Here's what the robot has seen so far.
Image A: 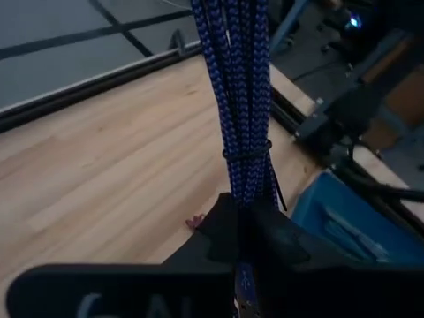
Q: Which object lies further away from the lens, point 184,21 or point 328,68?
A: Point 328,68 lies farther out.
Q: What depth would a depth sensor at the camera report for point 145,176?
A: Depth: 18.6 inches.
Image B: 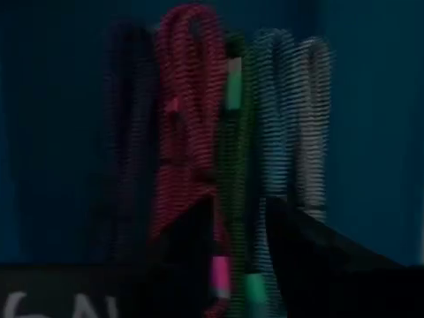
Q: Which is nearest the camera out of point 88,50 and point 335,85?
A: Point 88,50 is in front.
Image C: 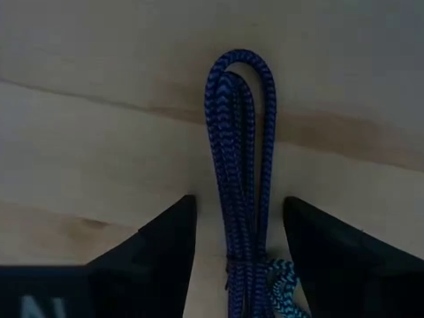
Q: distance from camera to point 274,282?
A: It's about 4.5 inches away.
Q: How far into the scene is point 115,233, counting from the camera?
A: Around 4.5 inches.
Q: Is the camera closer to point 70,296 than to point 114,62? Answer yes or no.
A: Yes
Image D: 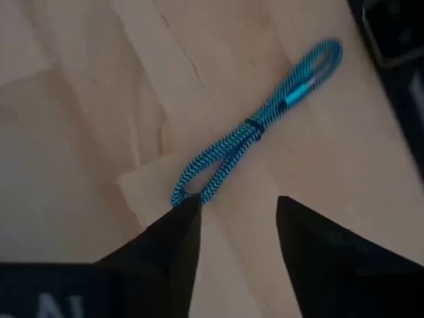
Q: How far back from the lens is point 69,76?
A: It's 7.3 inches away.
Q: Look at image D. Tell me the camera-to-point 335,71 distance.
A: Maybe 8.2 inches.
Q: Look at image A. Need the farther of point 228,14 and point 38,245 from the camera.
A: Point 38,245 is farther.
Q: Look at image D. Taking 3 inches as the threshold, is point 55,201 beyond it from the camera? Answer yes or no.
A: Yes
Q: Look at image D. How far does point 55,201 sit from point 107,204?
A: 1.3 inches
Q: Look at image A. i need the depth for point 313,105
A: Roughly 31.4 inches.
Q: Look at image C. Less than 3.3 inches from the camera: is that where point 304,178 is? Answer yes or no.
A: No
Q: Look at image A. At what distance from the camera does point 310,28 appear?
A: It's 135.8 inches away.
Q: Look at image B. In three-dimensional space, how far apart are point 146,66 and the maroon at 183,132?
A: Around 1.4 inches, point to point.
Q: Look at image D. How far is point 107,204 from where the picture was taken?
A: That's 7.5 inches.
